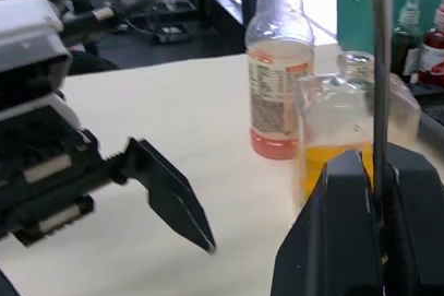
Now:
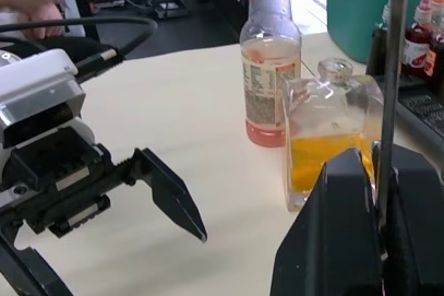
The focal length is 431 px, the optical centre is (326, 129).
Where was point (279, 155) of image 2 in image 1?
[290, 168]
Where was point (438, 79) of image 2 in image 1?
out of view
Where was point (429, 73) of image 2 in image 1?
out of view
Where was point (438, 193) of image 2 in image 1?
on the gripper
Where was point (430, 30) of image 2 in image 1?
out of view
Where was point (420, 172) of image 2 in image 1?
on the gripper
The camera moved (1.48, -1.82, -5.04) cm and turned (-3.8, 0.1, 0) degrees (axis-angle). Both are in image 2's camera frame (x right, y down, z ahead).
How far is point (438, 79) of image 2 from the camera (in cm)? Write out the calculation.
In image 1: out of view, so can't triangulate
Depth ~ 55.5 cm
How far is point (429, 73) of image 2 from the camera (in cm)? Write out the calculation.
In image 1: out of view, so can't triangulate
Depth ~ 55.4 cm
